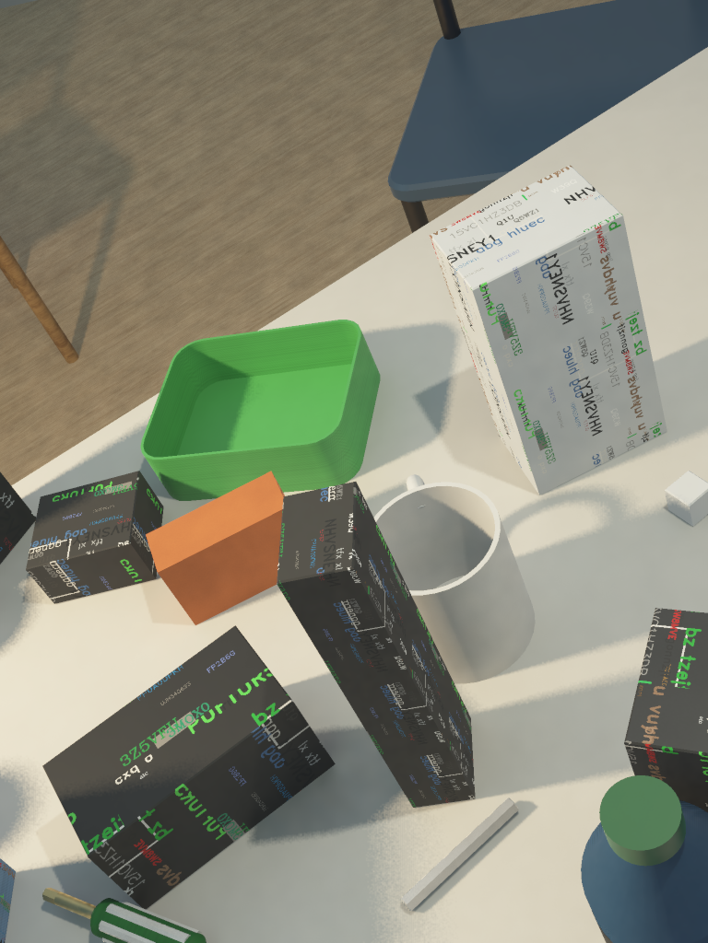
Which is nearest the camera out of the box at (375, 642) and pixel (467, 103)? Return JSON.
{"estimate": "box at (375, 642)"}

Which of the block at (222, 549) or pixel (110, 313) is the shorter distance from the camera? Return JSON.
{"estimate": "block at (222, 549)"}

How far is the box at (375, 642) to the mug at (445, 551)? [centimeters] Return JSON.
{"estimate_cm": 19.5}

Quick one: how much further out is pixel (137, 36) than pixel (329, 483)? [centimeters] Return JSON.
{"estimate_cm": 263.4}

Tell me: the mug at (445, 551) or pixel (189, 153), which is nearer the camera? Return JSON.
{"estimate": "mug at (445, 551)"}

how far is it pixel (110, 313) to the block at (222, 549)
[centimeters] Return JSON.
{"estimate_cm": 189.0}

